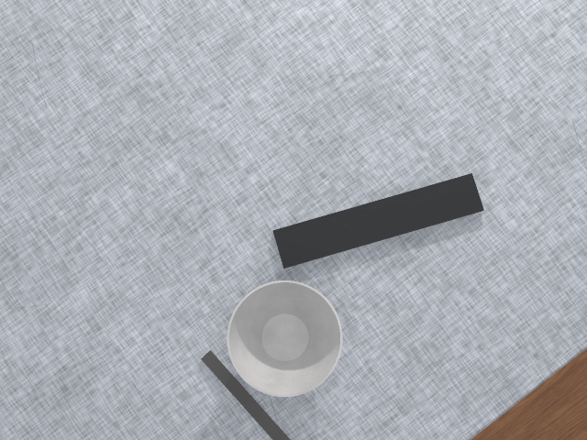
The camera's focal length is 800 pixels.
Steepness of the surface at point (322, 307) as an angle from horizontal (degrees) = 58
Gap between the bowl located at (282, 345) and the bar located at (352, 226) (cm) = 2.6
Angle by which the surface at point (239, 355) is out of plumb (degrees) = 32
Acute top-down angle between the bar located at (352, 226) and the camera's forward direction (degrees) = 73
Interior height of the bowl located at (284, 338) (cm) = 3.4
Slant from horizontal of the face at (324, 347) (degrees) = 55
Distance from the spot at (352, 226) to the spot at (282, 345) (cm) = 11.1
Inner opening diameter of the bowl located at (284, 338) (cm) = 8.5
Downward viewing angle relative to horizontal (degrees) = 83
